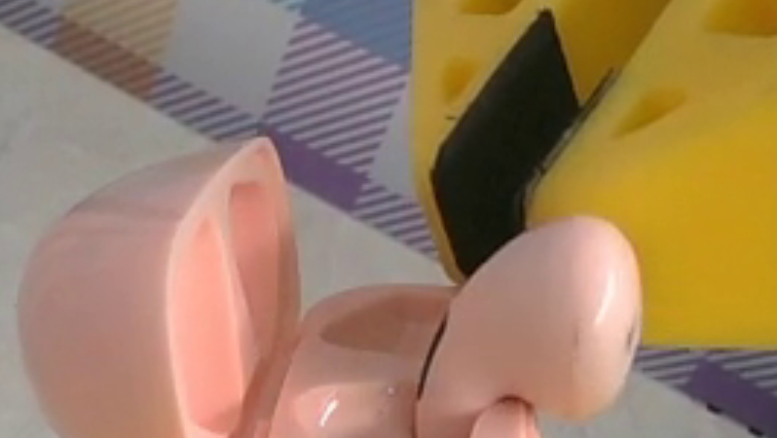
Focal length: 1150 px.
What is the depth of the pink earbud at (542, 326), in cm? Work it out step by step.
Actual size ≈ 1.6 cm
Opposite edges: (434, 357), (639, 300)
Apparent size = √((639 − 434)² + (357 − 300)²) = 213 px
Distance = focal length × actual size / apparent size = 1150 × 1.6 / 213 = 8.6 cm
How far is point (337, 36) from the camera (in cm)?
79.3
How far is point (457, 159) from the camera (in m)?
0.11
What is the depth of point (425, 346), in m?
0.09
